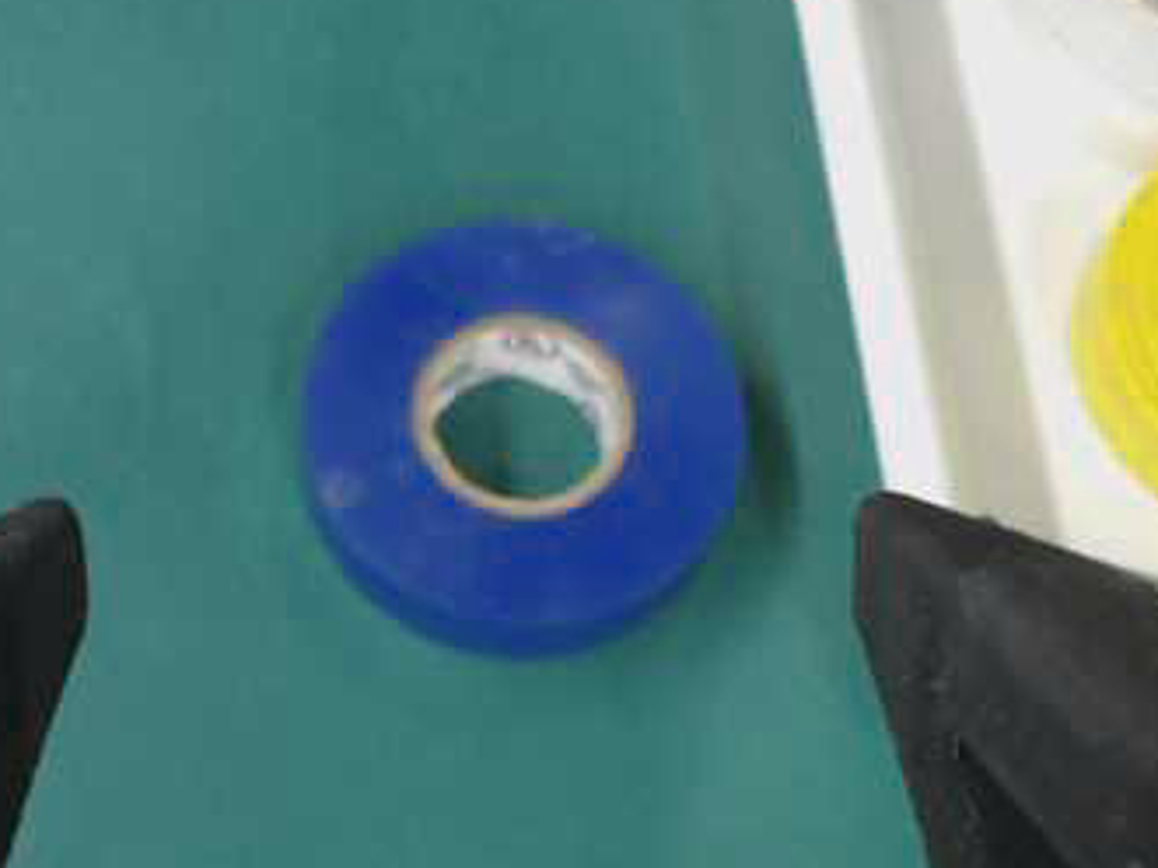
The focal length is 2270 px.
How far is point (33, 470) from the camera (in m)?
0.383
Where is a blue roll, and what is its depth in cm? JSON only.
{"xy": [537, 302], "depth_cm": 38.6}
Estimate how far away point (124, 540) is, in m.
0.380
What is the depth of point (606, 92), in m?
0.423
